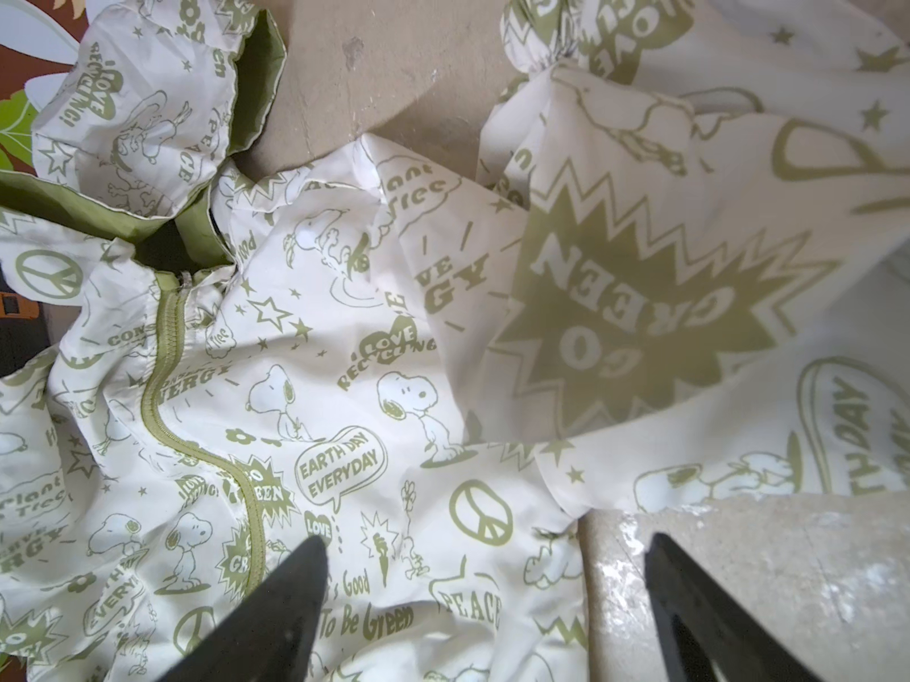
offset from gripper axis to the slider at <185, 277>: Left: 201 mm, up: 9 mm
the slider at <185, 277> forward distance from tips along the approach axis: 181 mm
